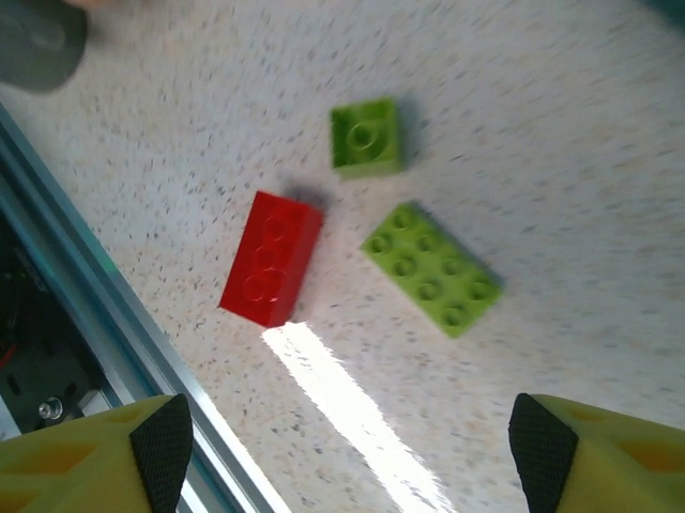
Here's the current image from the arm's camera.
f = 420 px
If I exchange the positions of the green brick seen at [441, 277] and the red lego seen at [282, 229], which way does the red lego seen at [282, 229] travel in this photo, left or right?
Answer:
Right.
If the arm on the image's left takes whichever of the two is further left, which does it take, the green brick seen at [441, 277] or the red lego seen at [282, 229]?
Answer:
The red lego.
